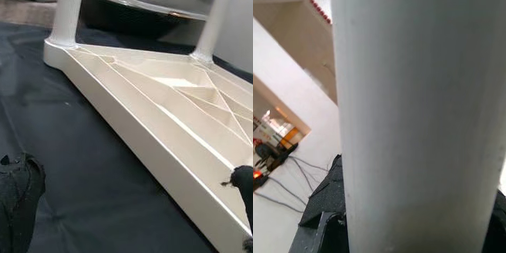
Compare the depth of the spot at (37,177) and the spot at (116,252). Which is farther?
spot at (116,252)

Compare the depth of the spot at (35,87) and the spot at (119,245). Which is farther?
spot at (35,87)

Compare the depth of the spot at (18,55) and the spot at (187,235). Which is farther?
spot at (18,55)

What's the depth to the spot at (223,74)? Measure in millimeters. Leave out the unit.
641

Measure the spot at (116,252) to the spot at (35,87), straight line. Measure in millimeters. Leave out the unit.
263

